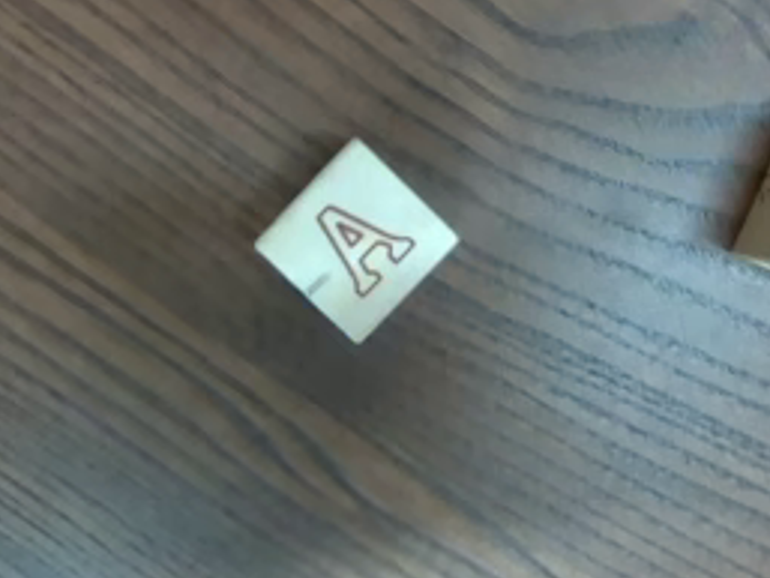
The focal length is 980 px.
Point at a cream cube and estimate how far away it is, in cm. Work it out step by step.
Pixel: (355, 244)
Endpoints: (304, 189), (408, 293)
Size in the image = √((408 - 304)² + (293 - 189)²) = 147 px
True size ≈ 2.9 cm
Depth = focal length · true size / size in the image = 980 · 2.9 / 147 = 19.3 cm
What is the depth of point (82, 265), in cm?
22.4
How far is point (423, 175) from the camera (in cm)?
22.1
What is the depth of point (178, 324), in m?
0.23
